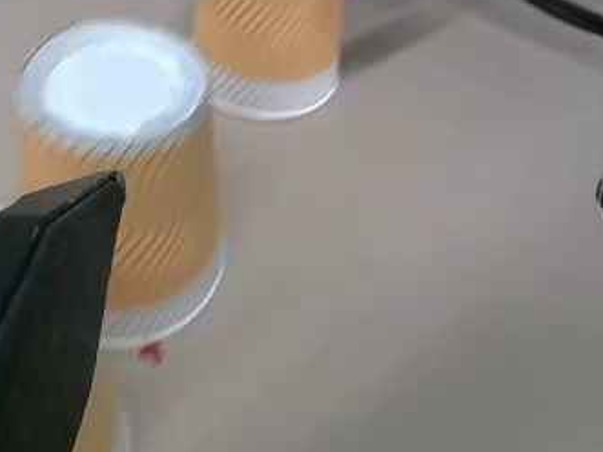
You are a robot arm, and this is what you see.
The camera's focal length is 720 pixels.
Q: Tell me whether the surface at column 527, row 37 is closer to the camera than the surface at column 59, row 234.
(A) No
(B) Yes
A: A
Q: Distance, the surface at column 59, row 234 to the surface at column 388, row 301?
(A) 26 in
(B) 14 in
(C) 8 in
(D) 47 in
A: C
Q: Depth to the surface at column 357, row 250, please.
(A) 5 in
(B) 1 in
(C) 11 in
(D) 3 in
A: C
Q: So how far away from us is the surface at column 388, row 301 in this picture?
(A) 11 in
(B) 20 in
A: A
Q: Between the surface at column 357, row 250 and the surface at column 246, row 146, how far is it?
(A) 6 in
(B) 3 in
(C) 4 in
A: B
